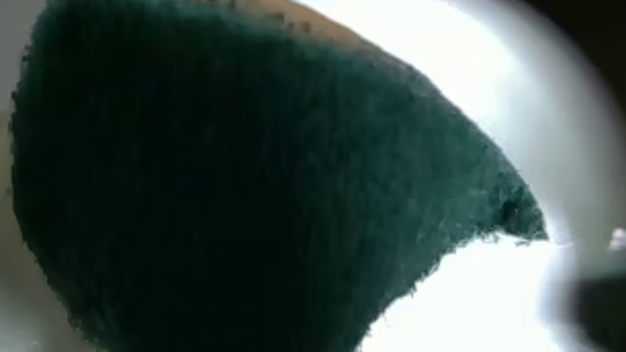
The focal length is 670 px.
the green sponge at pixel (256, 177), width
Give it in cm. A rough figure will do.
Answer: Looks like 5 cm.
